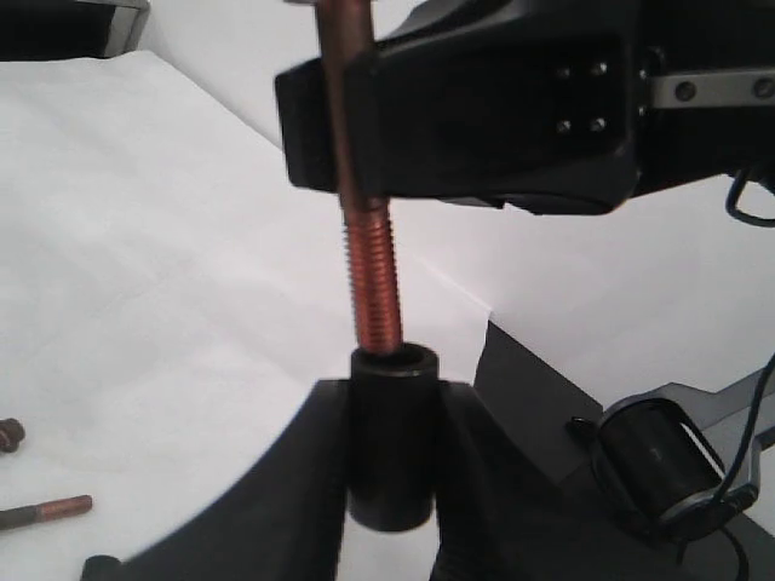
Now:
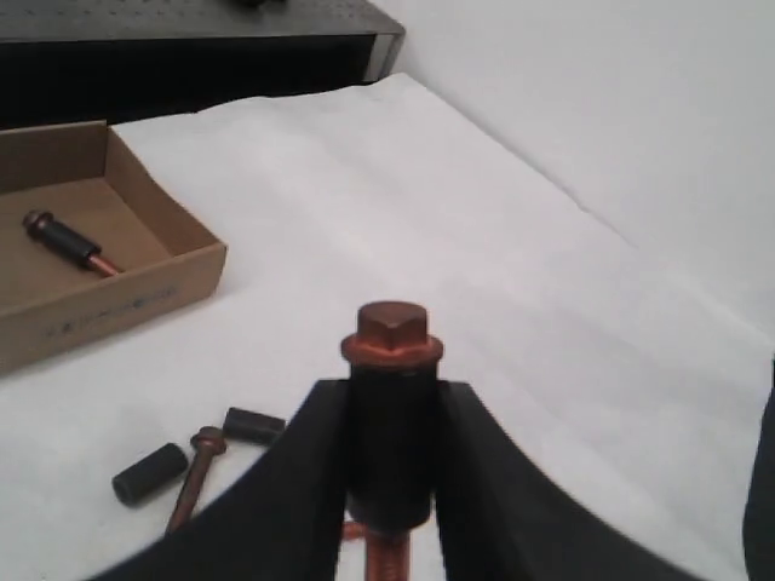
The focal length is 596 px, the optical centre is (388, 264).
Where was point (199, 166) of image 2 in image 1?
out of view
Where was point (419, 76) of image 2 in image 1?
[166, 55]
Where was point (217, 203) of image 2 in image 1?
out of view
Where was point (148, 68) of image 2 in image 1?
out of view
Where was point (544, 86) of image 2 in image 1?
hidden
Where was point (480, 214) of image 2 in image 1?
[228, 195]
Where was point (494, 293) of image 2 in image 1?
[238, 270]
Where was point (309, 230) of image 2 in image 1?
[19, 205]
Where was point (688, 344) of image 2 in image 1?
[418, 311]
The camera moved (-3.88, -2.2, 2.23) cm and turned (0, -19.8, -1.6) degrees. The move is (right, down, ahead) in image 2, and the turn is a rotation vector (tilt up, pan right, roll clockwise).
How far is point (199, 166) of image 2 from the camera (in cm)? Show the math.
Match in image 1: out of view, so can't triangulate
Estimated depth ≈ 50.1 cm
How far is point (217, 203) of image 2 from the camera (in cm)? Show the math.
Match in image 1: out of view, so can't triangulate
Estimated depth ≈ 47.5 cm
